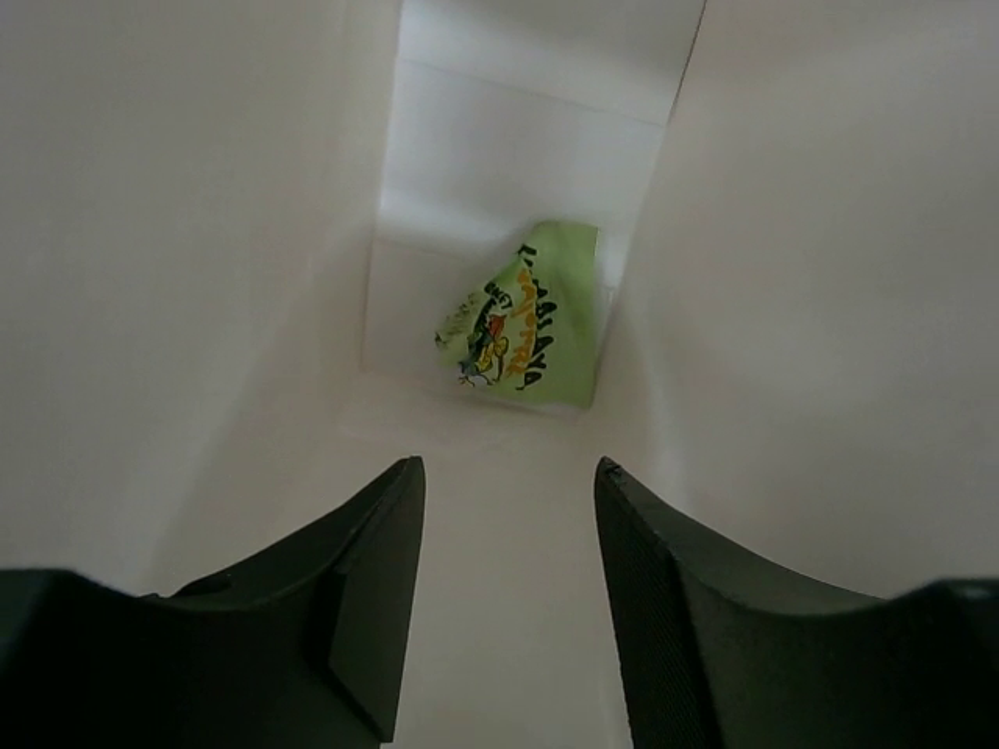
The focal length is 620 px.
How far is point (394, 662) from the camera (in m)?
0.11
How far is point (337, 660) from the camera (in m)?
0.08
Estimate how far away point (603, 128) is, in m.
0.25
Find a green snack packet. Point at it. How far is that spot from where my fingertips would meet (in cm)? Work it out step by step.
Where the fingertips would meet: pixel (506, 458), depth ≈ 14.9 cm
Green snack packet: pixel (526, 331), depth ≈ 27.8 cm
Forward = object depth - fingertip depth = 27.8 - 14.9 = 12.9 cm
Right of the fingertips ≈ 0.8 cm
Down from the fingertips ≈ -4.2 cm
Distance = sqrt(forward^2 + right^2 + down^2) = sqrt(12.9^2 + 0.8^2 + (-4.2)^2) = 13.6 cm
